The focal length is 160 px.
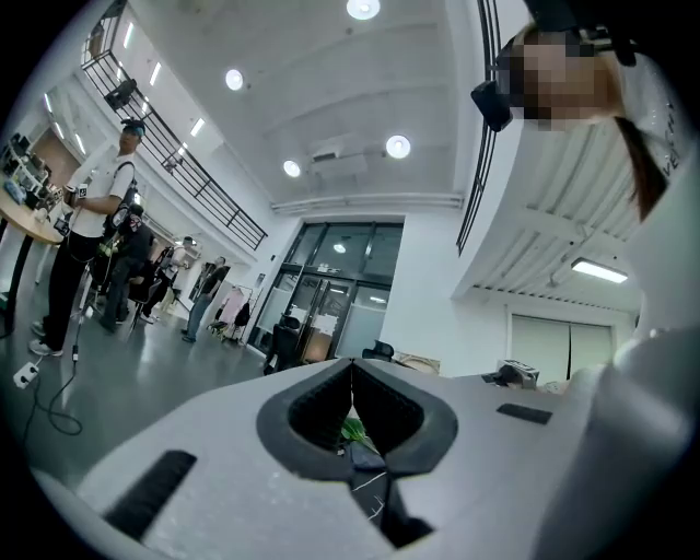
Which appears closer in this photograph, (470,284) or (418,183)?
(470,284)

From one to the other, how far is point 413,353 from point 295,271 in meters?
3.94

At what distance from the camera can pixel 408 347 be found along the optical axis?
281.2cm

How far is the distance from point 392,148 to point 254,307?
548.9 centimetres

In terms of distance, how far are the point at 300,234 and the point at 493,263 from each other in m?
5.65

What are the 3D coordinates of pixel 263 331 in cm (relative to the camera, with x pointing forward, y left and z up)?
(431.7, 253.2, -152.0)

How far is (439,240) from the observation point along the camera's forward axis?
361.1 cm

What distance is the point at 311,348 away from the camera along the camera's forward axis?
3.70 meters

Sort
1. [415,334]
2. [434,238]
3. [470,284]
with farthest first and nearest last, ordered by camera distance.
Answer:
[434,238], [415,334], [470,284]

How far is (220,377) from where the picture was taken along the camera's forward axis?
68.76 inches

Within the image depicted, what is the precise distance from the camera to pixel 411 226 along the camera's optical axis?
13.323ft

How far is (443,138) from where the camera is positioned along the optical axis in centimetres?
291.0

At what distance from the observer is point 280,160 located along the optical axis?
445.0 cm

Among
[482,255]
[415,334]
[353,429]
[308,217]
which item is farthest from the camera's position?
[308,217]

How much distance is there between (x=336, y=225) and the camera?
553.4 cm

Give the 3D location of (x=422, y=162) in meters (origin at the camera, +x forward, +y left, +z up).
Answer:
(3.623, -1.886, 3.086)

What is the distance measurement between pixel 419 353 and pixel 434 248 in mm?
2328

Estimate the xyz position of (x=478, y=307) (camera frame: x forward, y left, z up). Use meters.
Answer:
(2.689, -2.440, -0.549)

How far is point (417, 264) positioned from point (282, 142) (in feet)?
16.96

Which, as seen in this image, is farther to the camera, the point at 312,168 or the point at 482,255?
the point at 312,168

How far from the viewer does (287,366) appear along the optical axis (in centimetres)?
184.9

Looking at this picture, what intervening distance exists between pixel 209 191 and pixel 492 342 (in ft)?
25.20

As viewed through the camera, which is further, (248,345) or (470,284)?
(248,345)
